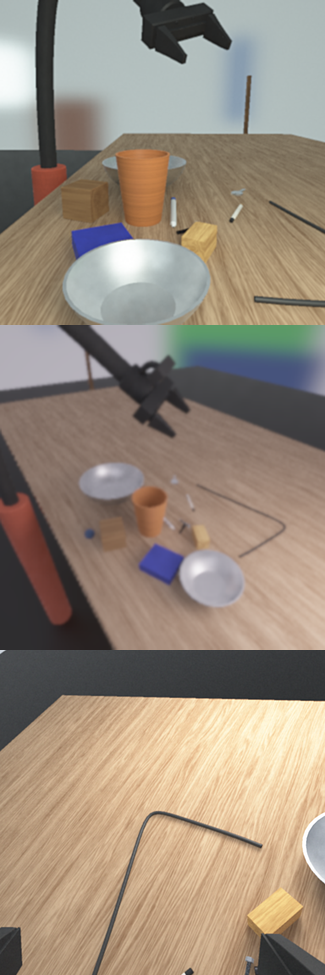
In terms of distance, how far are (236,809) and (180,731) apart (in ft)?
0.852

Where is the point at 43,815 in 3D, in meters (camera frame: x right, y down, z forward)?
(-0.247, 0.006, 0.583)

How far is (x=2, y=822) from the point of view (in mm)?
602

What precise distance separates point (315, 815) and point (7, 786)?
0.660 meters

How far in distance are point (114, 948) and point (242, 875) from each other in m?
0.198

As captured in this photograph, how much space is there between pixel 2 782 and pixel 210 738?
0.517 metres

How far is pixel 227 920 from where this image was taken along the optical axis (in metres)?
0.366

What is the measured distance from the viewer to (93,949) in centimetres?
38.2

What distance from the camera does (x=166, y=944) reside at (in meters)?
0.365

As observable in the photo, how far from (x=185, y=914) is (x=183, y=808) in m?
0.187

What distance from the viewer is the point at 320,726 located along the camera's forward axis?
54.8 cm

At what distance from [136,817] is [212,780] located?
15.4cm

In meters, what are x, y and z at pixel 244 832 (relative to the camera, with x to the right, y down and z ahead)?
(0.124, 0.030, 0.442)

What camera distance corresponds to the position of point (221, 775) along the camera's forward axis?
530mm

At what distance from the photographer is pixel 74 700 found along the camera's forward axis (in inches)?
35.45

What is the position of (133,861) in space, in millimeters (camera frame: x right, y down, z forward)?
(-46, 79, 456)

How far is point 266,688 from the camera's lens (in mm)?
1801

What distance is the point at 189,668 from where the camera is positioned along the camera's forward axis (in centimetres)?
223.8
